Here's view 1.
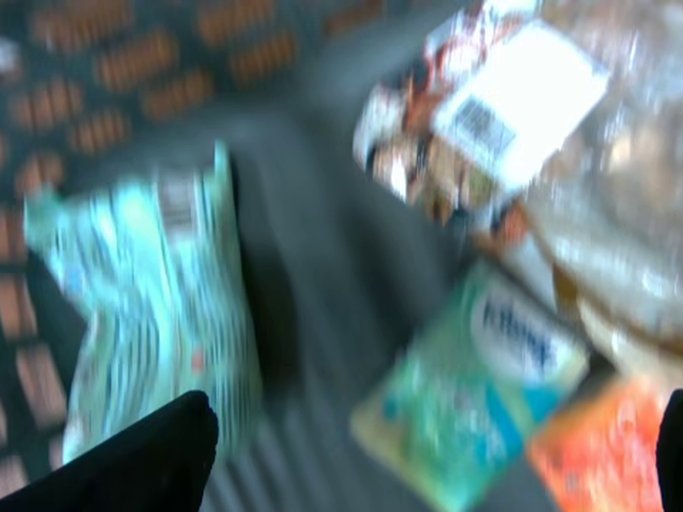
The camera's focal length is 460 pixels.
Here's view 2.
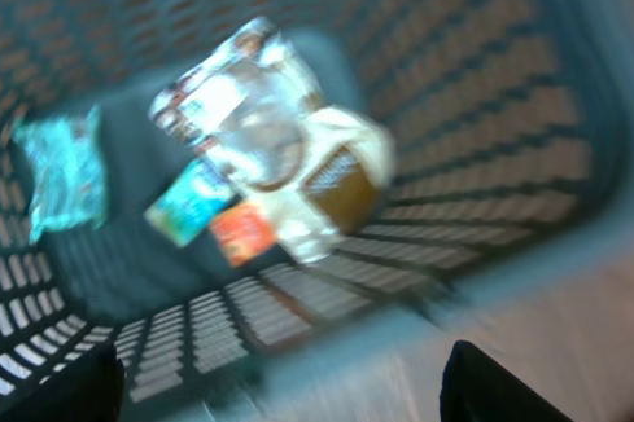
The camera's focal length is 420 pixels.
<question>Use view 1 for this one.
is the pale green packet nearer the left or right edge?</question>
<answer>Right.</answer>
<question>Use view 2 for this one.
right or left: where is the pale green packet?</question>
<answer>Left.</answer>
